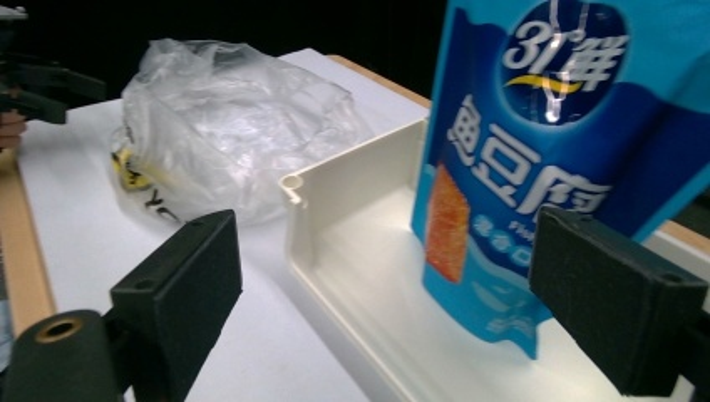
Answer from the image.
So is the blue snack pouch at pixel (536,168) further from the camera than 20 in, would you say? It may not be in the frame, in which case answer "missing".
no
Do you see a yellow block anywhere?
no
